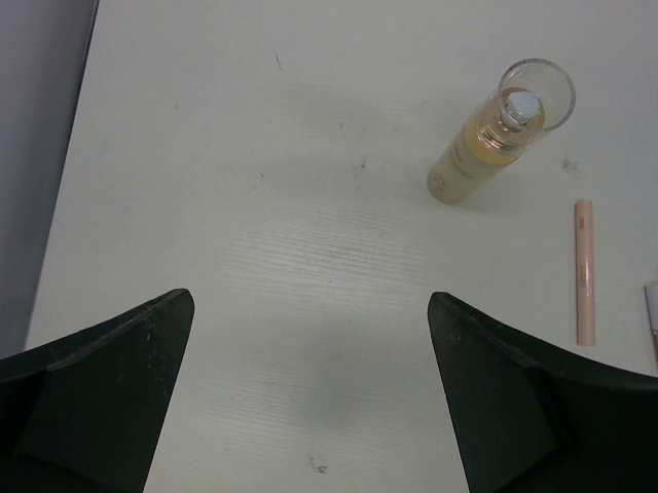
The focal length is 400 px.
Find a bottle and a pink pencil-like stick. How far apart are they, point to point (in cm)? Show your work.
Bottle: pixel (533, 100), depth ≈ 21.7 cm
Pink pencil-like stick: pixel (583, 207), depth ≈ 36.1 cm
Offset in the image plane ≈ 12.8 cm
Depth offset = 36.1 - 21.7 = 14.4 cm
Total distance = sqrt(offset in the image plane^2 + depth offset^2) = sqrt(12.8^2 + 14.4^2) = 19.3 cm
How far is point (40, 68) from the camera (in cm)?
39.6
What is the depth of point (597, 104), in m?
0.377
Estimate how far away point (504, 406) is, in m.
0.088
